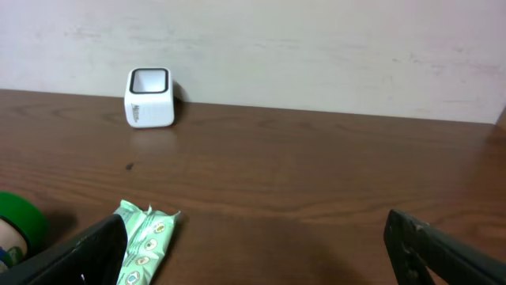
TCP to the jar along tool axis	11.2 cm.
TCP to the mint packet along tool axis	13.5 cm.
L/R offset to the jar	Left by 21.3 cm.
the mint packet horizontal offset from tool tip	Left by 10.6 cm.
